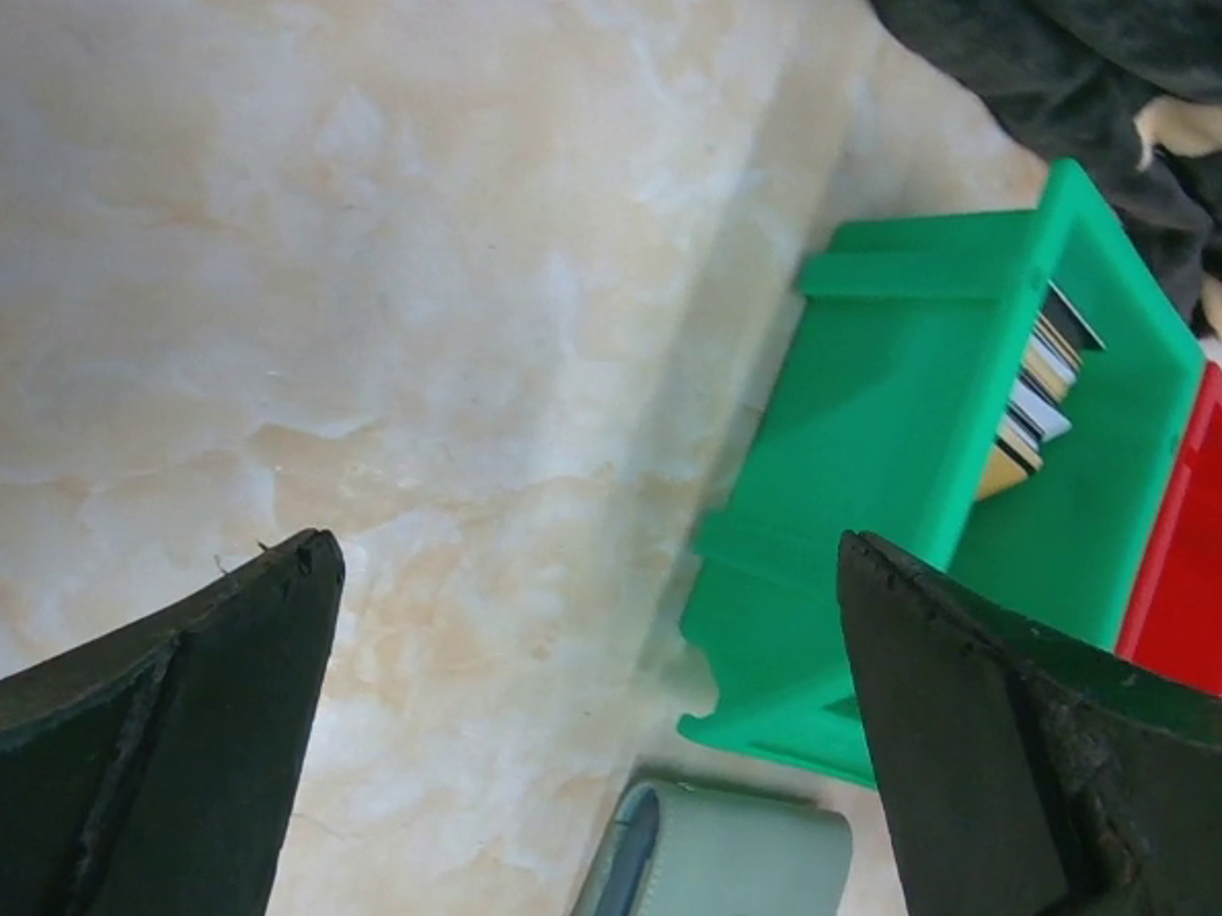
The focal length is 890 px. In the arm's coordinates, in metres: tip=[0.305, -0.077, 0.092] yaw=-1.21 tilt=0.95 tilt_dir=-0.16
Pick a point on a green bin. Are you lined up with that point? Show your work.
Green bin: pixel (925, 290)
Going straight down, the gripper lands at: (394, 494)
Offset right in the image ≈ 0.138 m
Offset up in the image ≈ 0.053 m
Image right, in the arm's axes = (cos(yaw), sin(yaw)) = (cos(-1.21), sin(-1.21)) = (0.353, -0.936)
Image up, in the arm's axes = (-sin(yaw), cos(yaw)) = (0.936, 0.353)
Move = offset right * image right + offset up * image up = 0.138 * (0.353, -0.936) + 0.053 * (0.936, 0.353) = (0.098, -0.110) m
Goal = tip + move = (0.305, -0.077) + (0.098, -0.110) = (0.403, -0.187) m
Length of the move = sqrt(0.098^2 + (-0.110)^2) = 0.147 m
Lined up (within 0.02 m)? 0.147 >= 0.02, so no
